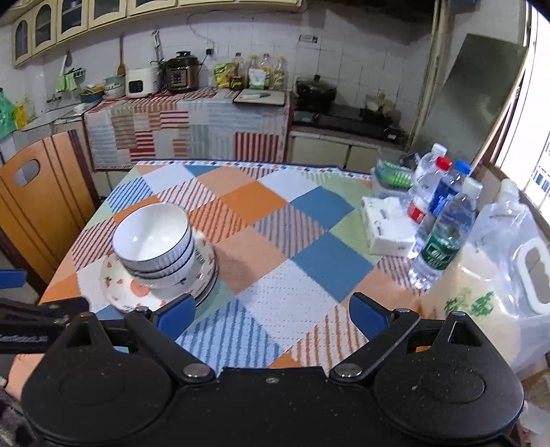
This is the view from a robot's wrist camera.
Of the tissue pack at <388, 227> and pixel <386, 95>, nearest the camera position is the tissue pack at <388, 227>.
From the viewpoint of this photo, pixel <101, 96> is 1.35 m away.
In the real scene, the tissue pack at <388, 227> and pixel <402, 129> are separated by 1.22 m, point to point.
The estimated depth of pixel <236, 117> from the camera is 1.27 m.
